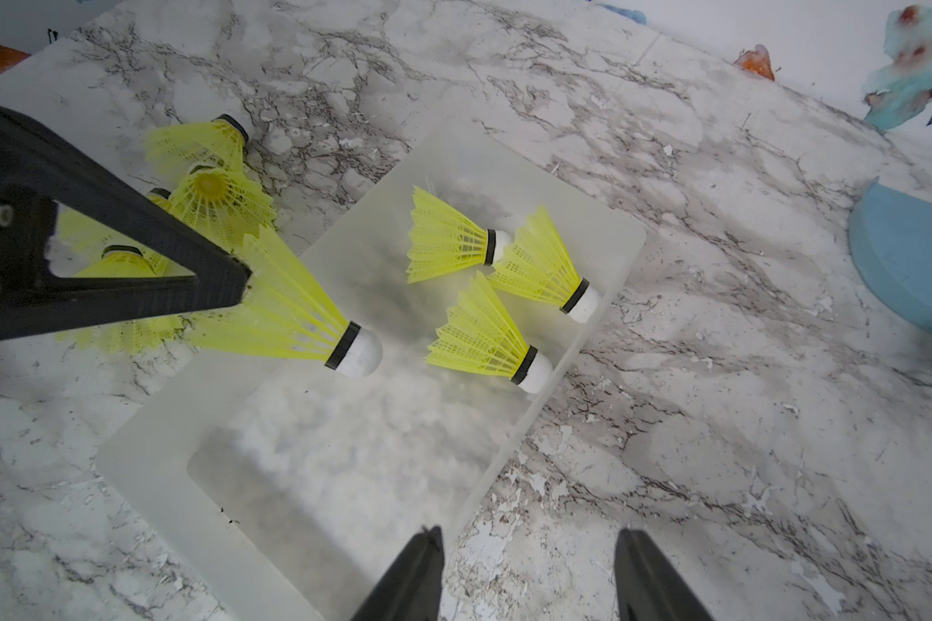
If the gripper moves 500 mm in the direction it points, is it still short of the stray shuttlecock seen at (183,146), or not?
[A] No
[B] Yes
A
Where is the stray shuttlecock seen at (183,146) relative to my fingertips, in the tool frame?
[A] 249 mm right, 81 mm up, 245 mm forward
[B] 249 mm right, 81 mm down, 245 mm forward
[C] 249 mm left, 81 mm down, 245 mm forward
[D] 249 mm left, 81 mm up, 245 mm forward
D
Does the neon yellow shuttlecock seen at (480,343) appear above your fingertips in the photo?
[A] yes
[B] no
A
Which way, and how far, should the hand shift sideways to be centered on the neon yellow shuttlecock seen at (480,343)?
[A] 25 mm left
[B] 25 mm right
A
